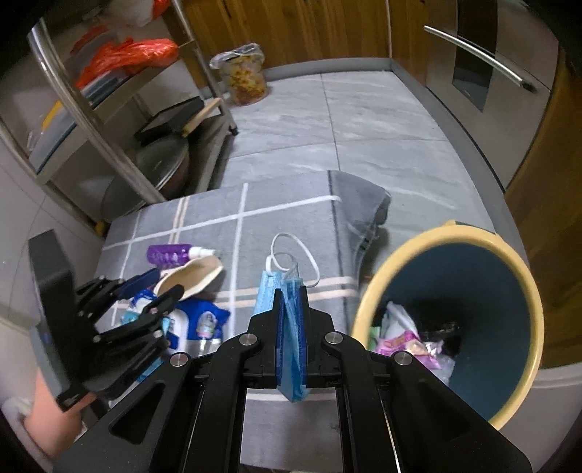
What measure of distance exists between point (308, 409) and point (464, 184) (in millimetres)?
713

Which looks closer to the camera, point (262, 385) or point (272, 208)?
point (262, 385)

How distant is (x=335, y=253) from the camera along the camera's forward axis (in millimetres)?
263

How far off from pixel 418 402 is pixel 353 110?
975 millimetres

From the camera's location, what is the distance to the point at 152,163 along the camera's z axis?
485mm

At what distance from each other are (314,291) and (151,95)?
44.23 inches

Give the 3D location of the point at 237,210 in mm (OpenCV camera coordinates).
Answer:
(-82, -45, 332)

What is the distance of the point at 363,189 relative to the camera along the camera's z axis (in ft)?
1.18

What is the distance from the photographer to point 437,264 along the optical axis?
0.25 m

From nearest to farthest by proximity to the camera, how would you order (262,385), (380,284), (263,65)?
(262,385) → (380,284) → (263,65)

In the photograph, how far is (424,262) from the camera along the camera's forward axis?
0.774 feet

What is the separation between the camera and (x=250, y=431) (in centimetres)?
17.9

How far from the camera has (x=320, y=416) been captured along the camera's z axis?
0.18m

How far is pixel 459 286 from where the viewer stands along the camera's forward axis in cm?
27.4

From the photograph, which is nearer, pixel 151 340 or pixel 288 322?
pixel 288 322

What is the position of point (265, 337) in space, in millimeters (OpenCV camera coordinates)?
(-10, 38, 81)

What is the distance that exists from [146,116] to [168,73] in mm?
372

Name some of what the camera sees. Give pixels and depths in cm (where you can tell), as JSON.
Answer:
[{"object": "bar handle", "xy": [480, 55]}, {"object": "yellow-rimmed bin", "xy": [524, 277]}, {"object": "filled plastic bag", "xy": [244, 73], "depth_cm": 83.3}, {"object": "metal rack", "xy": [91, 120]}, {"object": "folded blue face mask", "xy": [287, 291], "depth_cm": 12.1}]
